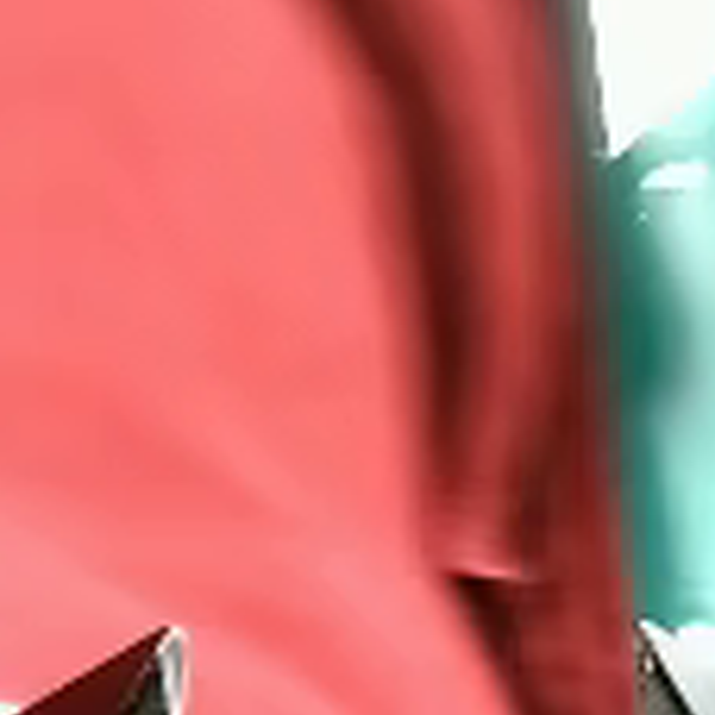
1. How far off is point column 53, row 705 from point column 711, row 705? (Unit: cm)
6.5 centimeters
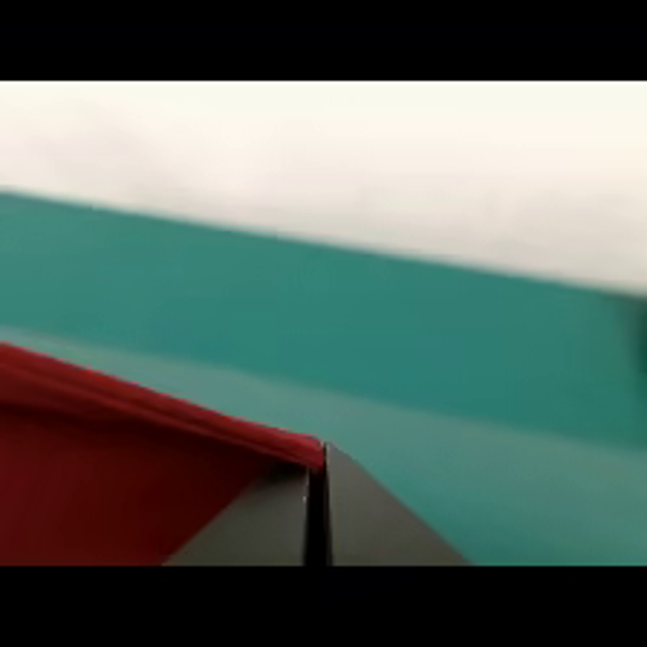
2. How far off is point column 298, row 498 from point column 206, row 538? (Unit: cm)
2.6 centimeters
